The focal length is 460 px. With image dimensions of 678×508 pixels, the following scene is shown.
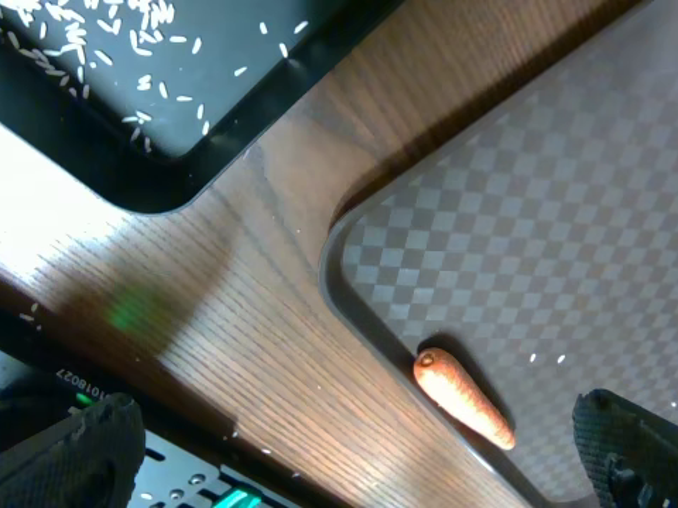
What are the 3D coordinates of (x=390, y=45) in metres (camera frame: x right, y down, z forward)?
(0.023, -0.094, 0.206)

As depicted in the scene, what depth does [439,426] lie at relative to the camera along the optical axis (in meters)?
0.35

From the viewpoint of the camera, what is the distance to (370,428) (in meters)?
0.34

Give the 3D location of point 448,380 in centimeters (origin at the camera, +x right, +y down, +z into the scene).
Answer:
(6.8, 7.8, 28.2)

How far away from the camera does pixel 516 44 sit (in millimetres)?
213

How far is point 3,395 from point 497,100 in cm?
29.2

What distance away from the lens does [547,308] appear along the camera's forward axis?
0.981 feet

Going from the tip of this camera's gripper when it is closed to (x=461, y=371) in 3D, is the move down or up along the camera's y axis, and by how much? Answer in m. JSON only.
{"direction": "down", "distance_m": 0.041}

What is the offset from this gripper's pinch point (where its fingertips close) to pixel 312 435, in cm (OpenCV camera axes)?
(-2.1, 9.7, 23.5)

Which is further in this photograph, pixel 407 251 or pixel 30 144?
pixel 407 251

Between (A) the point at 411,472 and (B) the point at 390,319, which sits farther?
(A) the point at 411,472

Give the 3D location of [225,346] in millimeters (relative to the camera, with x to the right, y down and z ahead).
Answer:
(-68, 56, 279)

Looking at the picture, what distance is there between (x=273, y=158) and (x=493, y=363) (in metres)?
0.21

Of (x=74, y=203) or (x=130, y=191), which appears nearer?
(x=130, y=191)

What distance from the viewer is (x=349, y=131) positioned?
0.22 meters

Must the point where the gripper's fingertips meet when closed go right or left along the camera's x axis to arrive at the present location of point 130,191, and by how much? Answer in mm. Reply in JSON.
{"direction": "left", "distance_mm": 89}

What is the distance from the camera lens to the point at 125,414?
9.4 centimetres

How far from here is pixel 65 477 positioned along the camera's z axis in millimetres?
78

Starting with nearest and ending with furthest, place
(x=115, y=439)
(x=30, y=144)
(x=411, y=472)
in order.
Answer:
(x=115, y=439) < (x=30, y=144) < (x=411, y=472)

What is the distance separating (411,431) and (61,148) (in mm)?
290

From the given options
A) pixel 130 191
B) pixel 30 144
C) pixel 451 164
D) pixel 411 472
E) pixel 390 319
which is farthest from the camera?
pixel 411 472

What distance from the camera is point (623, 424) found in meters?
0.08

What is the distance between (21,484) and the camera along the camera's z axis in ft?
0.22

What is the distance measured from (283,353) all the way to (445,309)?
106 mm

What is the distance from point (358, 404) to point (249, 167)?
0.607ft

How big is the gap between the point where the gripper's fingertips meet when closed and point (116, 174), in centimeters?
15.3
